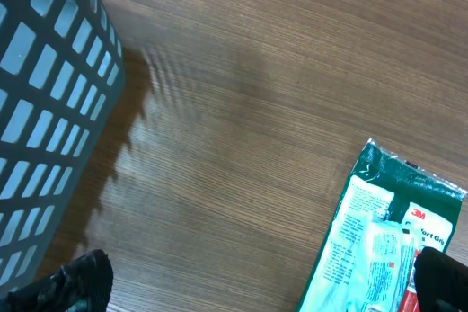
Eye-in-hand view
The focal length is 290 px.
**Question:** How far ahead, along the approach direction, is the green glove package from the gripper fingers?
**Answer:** 188 millimeters

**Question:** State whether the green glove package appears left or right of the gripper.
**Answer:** right

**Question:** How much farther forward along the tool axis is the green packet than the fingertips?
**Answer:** 204 millimeters

